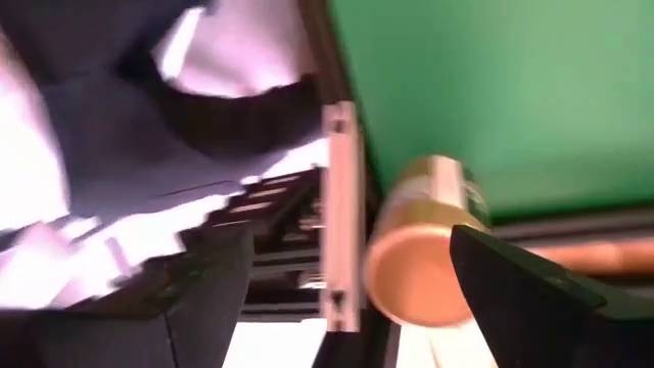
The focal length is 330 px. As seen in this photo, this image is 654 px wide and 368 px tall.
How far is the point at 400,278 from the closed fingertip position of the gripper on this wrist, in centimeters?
6.0

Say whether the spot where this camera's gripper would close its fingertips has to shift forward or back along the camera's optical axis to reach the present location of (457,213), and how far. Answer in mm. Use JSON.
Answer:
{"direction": "forward", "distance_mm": 49}

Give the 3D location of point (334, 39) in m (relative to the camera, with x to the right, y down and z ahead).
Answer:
(0.005, -0.098, 0.223)

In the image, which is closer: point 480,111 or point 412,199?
point 412,199

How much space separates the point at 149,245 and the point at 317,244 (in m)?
0.225

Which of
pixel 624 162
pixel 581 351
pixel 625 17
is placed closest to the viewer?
pixel 581 351

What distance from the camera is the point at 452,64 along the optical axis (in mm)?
207

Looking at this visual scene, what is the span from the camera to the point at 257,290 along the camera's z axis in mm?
331

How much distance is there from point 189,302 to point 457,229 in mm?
87

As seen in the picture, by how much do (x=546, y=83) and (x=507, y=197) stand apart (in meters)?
0.076

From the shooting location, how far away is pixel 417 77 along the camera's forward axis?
21.7 centimetres

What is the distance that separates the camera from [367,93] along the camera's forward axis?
23.2 centimetres

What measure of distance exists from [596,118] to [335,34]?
0.166 meters

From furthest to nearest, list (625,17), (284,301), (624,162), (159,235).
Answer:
(159,235) > (284,301) > (624,162) > (625,17)

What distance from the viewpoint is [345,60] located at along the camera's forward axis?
228 mm

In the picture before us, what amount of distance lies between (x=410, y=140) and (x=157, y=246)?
1.034 feet

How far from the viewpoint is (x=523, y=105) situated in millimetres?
203

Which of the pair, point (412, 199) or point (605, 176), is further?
point (605, 176)

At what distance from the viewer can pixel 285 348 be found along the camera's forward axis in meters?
0.372

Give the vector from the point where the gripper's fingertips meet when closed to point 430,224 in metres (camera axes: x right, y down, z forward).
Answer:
(0.035, -0.002, 0.037)

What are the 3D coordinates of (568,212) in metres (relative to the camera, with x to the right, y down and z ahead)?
(0.160, 0.017, 0.218)

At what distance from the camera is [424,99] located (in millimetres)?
221

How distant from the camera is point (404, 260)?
154 mm

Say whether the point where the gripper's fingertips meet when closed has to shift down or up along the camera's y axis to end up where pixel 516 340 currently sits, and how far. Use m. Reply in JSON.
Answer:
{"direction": "down", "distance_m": 0.020}

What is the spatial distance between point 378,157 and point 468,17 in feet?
0.343

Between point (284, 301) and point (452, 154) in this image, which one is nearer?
point (452, 154)

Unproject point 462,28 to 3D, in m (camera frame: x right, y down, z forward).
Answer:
(0.081, -0.095, 0.198)
